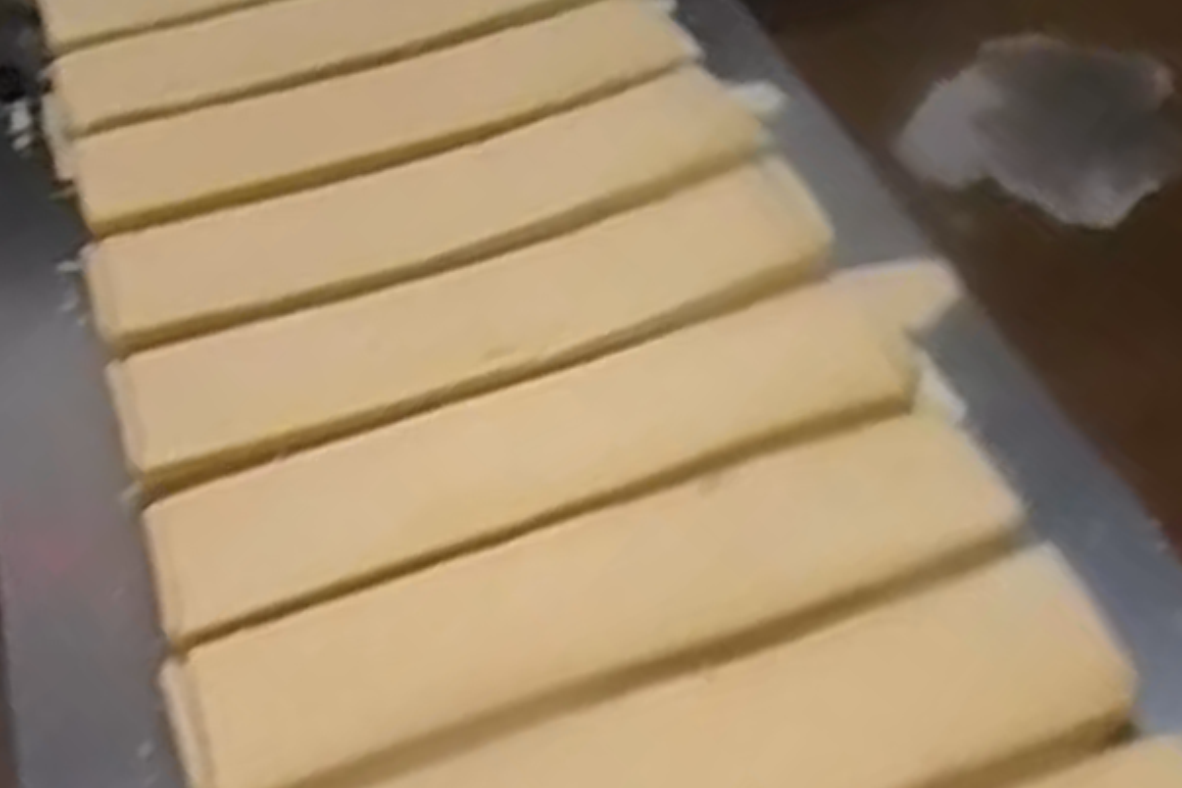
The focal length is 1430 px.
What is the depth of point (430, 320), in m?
0.727
